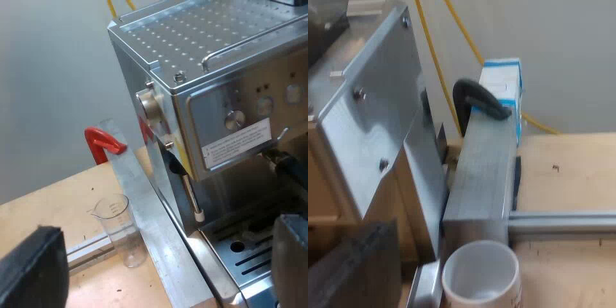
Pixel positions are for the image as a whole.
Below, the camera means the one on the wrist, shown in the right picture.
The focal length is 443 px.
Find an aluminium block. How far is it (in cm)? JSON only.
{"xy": [482, 170], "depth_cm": 62.8}
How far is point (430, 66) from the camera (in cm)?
121.7
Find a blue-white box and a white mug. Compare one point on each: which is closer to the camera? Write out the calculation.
Blue-white box: at (504, 82), depth ≈ 84.7 cm
White mug: at (481, 273), depth ≈ 50.7 cm
Compare the depths: 50.7 < 84.7
Closer to the camera: white mug
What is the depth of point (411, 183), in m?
0.472
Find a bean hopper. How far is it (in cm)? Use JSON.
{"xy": [308, 10], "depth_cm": 35.3}
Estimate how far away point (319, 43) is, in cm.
36.8
